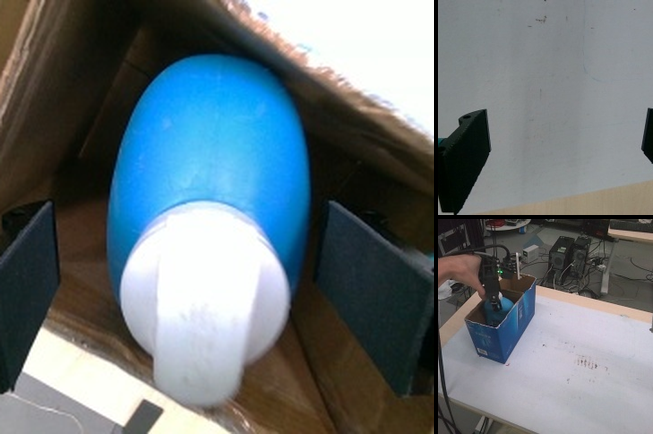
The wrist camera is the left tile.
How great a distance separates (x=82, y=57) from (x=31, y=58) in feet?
0.176

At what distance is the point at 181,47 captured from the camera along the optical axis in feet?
0.767

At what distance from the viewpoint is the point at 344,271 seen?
0.326ft

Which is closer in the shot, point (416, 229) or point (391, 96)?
point (416, 229)

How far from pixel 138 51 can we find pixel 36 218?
0.588 feet

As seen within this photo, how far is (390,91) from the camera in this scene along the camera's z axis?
0.830 ft

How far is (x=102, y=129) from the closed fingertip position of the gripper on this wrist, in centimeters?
16.2

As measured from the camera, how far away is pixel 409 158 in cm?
11.7

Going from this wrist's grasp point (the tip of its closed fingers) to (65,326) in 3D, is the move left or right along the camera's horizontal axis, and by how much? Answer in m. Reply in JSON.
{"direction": "left", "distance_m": 0.030}

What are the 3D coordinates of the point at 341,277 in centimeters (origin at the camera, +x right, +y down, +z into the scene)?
(2.9, 1.5, 10.1)

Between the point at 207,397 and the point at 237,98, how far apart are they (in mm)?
69

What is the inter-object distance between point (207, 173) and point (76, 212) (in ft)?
0.391

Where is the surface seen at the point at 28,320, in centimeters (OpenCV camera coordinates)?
(-4.1, 2.3, 7.9)

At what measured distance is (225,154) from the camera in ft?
0.301

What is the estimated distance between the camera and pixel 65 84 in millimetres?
137

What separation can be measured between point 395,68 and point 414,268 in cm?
20.9

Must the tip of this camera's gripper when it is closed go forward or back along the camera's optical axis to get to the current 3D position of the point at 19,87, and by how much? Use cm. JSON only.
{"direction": "back", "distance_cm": 2.3}

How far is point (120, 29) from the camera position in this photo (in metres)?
0.183

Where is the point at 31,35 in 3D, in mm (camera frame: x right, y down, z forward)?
(-42, -41, 83)

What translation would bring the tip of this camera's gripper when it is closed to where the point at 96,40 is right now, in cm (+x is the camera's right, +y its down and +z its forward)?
(-3.8, -7.7, 3.5)

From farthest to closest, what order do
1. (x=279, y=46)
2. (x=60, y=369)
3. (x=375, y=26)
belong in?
(x=60, y=369), (x=375, y=26), (x=279, y=46)

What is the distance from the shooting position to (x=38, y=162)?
15.6 centimetres

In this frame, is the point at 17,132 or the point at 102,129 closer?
the point at 17,132

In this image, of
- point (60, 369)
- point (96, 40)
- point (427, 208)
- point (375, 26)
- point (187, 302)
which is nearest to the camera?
point (187, 302)

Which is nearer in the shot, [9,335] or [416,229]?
[9,335]

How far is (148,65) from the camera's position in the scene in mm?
236

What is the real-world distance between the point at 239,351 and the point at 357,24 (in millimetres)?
228
